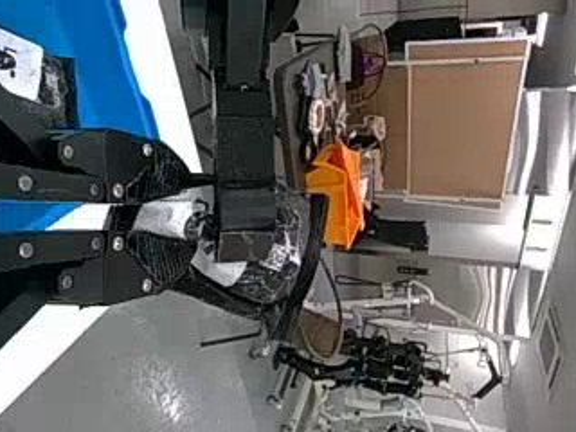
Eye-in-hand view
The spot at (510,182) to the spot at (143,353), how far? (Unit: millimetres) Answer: Around 3546 millimetres.
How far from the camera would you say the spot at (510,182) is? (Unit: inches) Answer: 145.6 inches.
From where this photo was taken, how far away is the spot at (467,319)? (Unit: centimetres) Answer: Roughly 320.4 centimetres from the viewpoint.
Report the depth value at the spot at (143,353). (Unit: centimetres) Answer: I'd say 183.0 centimetres.
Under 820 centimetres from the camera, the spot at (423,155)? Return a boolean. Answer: true
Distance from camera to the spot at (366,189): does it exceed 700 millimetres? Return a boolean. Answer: true
